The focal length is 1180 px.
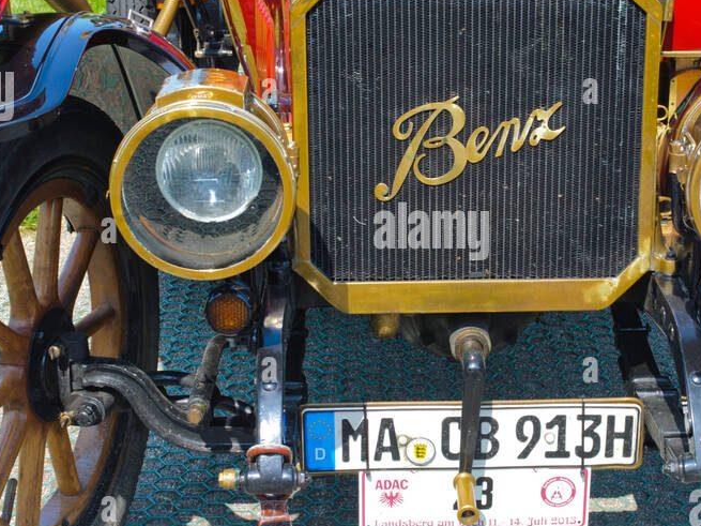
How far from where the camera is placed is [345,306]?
256 centimetres

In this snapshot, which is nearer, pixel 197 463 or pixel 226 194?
pixel 226 194

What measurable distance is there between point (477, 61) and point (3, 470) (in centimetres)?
134

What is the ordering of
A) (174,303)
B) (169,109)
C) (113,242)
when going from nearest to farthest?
(169,109) → (113,242) → (174,303)

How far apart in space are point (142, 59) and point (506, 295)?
1.03 meters

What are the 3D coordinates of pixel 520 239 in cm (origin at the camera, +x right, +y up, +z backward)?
(37, 5, -251)

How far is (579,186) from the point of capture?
8.13 ft

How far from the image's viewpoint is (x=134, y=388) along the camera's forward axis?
256 centimetres

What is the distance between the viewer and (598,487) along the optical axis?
3.08m

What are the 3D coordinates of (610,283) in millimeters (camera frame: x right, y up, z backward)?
(569, -44, -2543)

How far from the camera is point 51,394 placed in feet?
8.86

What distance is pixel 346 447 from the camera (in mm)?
2457

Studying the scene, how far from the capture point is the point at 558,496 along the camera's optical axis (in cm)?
248

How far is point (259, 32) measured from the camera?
3073mm

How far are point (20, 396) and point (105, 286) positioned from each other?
1.56ft

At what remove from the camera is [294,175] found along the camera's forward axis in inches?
91.3

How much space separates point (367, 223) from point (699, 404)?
784mm

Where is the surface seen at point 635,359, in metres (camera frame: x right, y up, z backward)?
(0.66, -0.22, -2.67)

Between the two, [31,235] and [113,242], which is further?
[31,235]

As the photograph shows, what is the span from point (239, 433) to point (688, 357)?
0.97m

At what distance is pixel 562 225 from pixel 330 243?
0.50m

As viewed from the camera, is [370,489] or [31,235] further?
[31,235]

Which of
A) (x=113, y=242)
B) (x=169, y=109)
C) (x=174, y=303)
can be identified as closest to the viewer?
(x=169, y=109)
